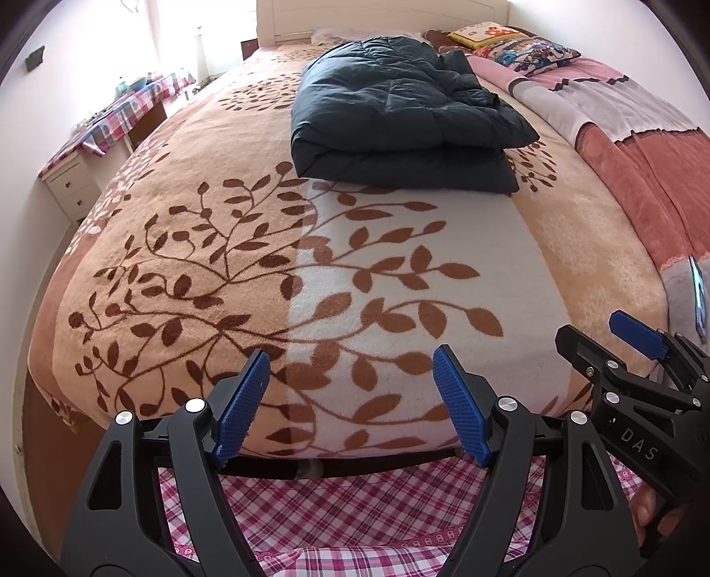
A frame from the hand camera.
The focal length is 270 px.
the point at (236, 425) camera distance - 7.4 cm
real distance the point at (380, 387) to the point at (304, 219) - 16.9 cm
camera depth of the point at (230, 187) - 29.0 cm
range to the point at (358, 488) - 19.2 cm
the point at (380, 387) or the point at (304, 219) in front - the point at (380, 387)
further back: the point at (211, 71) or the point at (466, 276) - the point at (211, 71)
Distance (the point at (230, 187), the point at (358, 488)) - 34.9 cm
